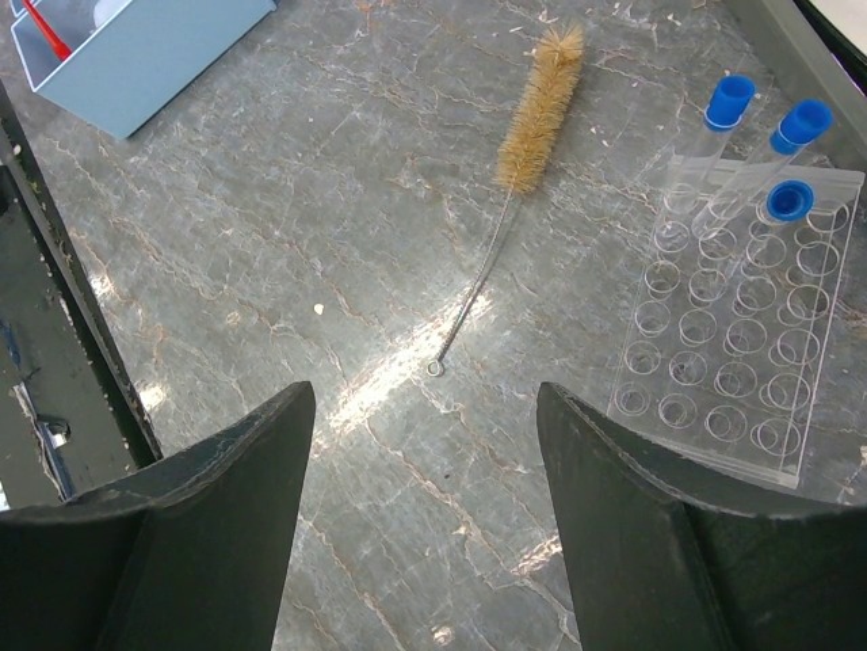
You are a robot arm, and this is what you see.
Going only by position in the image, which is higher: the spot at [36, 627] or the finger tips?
The finger tips.
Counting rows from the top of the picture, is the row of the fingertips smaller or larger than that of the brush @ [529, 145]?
Larger.
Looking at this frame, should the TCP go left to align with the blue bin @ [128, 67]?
Yes.
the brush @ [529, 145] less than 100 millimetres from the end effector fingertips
No.
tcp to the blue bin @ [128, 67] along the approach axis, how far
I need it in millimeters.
308 millimetres.
